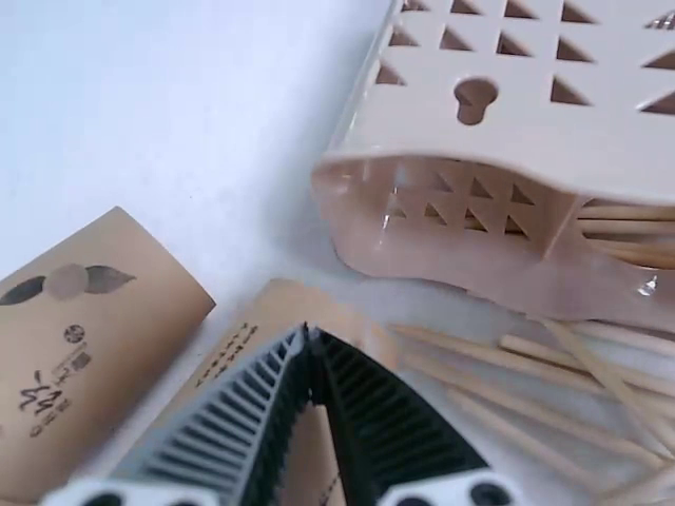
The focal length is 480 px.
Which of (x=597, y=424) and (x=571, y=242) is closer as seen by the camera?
(x=597, y=424)

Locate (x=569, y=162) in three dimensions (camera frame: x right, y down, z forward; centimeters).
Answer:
(5.2, -2.1, 10.8)

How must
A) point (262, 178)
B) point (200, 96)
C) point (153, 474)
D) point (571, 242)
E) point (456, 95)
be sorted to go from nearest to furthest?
point (153, 474) < point (456, 95) < point (571, 242) < point (262, 178) < point (200, 96)

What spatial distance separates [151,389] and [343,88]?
0.163m

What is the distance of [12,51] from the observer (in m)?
0.294

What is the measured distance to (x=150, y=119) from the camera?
0.820 feet

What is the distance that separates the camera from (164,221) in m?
0.223

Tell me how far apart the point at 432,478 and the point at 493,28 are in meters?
0.118

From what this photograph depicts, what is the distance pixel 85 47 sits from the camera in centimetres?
28.2

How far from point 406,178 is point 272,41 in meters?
0.124

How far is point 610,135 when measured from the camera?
111 mm

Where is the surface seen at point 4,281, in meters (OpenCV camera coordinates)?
(-0.105, 0.009, 0.151)

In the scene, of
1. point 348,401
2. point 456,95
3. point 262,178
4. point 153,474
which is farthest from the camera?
point 262,178

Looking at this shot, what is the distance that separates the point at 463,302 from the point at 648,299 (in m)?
0.062

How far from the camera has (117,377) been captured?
0.153 meters

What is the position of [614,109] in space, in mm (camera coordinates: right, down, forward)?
(67, -35, 115)

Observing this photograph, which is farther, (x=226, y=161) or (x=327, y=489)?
(x=226, y=161)

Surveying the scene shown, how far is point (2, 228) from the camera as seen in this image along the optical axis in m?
0.238

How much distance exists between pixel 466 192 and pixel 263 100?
0.117 meters

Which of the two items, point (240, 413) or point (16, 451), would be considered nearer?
point (240, 413)

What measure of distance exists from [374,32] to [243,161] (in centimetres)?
9.7

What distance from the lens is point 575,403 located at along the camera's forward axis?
16.2 cm

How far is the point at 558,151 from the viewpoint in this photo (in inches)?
4.34
